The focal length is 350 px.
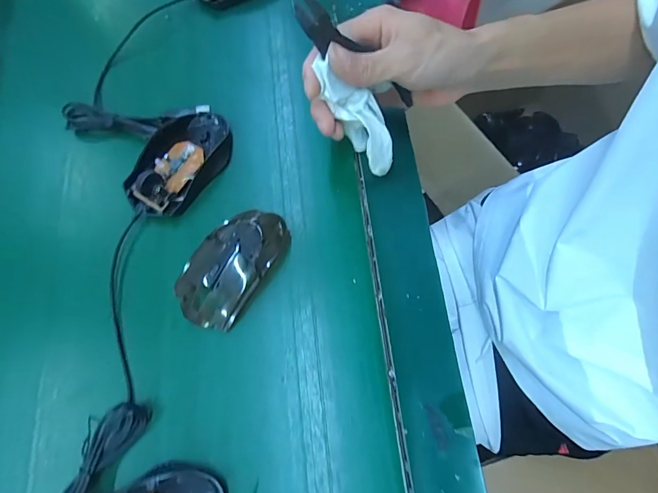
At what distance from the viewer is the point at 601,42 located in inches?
11.52

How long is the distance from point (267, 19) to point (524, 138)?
96.3 cm

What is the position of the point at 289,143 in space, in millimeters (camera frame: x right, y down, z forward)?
(-38, -98, 342)

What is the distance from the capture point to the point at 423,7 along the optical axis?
2.698 feet

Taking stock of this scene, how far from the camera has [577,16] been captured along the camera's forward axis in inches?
11.29

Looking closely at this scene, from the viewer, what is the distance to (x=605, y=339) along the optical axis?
365 millimetres

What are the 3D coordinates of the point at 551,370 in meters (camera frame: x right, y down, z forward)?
(0.249, 0.141, 0.387)

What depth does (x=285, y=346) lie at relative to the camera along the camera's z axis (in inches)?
11.00

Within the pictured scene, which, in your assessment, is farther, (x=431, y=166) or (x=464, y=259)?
(x=431, y=166)

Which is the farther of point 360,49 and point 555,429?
point 555,429

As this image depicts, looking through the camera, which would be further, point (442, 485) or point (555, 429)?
point (555, 429)

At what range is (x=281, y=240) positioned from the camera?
0.298m

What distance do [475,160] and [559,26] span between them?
495mm

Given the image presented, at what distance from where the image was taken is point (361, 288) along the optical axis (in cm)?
29.3

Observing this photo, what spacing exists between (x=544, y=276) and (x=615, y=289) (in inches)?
2.55

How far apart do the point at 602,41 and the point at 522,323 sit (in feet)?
0.908

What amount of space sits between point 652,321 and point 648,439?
14.0 cm

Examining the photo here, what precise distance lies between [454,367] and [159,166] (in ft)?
1.008

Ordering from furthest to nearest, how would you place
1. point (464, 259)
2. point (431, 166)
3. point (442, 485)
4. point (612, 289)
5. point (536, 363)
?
point (431, 166)
point (464, 259)
point (536, 363)
point (612, 289)
point (442, 485)

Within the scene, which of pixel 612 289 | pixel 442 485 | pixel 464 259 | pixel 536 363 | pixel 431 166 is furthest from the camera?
pixel 431 166

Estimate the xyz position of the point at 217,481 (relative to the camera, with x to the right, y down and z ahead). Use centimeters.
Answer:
(-8.0, 16.8, 24.4)

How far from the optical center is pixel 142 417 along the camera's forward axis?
257mm

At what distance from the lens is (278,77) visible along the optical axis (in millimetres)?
371
